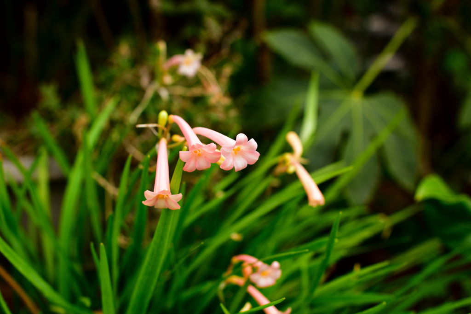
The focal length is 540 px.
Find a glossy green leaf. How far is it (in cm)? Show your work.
Pixel: (85, 79)
Opposite edges: (78, 41), (93, 117)
Size in pixels = sqrt((93 - 78)**2 + (117 - 41)**2) = 77 px
True size ~ 7.0 cm
Depth = focal length * true size / size in pixels = 540 * 7.0 / 77 = 49.1 cm
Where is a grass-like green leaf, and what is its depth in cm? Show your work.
Pixel: (155, 253)
Opposite edges: (137, 311), (182, 161)
Size in pixels = sqrt((182 - 137)**2 + (311 - 161)**2) = 157 px
True size ~ 10.1 cm
Depth = focal length * true size / size in pixels = 540 * 10.1 / 157 = 34.7 cm
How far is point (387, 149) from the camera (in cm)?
61.8
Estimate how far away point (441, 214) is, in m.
0.505
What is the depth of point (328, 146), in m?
0.603
